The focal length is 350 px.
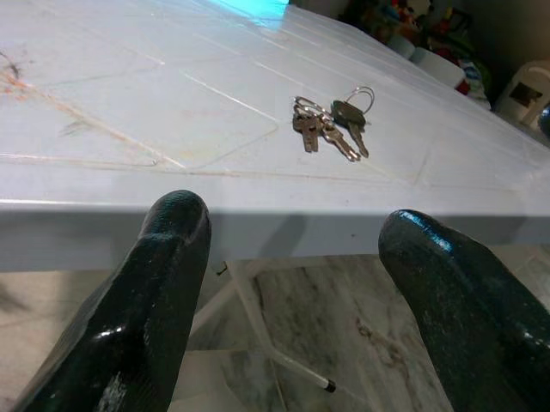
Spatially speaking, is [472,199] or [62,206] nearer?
[62,206]

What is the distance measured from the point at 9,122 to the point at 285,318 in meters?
0.934

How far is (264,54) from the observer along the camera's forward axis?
420 millimetres

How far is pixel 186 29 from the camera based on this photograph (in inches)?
15.67

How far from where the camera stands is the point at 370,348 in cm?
104.1

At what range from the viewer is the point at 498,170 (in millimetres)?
371

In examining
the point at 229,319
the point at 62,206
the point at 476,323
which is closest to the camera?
the point at 476,323

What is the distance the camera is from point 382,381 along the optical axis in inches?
38.34

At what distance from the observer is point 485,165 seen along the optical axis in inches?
14.56

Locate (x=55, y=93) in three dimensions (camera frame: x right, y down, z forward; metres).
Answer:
(-0.136, -0.069, 0.211)

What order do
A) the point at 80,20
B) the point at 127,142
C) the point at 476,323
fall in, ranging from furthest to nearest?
the point at 80,20 > the point at 127,142 > the point at 476,323

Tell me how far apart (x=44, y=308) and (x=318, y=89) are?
0.859 meters

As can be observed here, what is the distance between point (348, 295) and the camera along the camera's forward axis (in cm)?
117.1

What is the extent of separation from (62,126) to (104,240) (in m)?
0.073

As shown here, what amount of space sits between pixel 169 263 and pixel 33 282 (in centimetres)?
102.5

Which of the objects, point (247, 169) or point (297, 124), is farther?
point (297, 124)

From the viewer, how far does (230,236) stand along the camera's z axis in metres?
0.193

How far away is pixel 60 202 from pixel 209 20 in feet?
1.315

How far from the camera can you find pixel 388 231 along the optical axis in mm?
106

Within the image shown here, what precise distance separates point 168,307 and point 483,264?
0.063 metres

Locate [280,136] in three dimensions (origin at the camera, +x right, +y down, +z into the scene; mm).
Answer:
(1, -52, 261)

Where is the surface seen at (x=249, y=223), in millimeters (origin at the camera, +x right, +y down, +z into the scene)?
(-16, 9, 192)

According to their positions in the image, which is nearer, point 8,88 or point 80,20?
point 8,88
